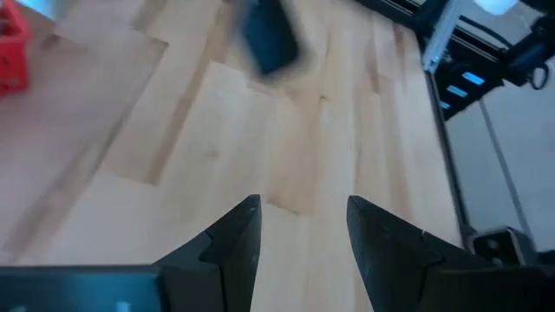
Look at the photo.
axial distance tip to the red basket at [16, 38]:
89 mm.
the red basket horizontal side vs hand:
Left.
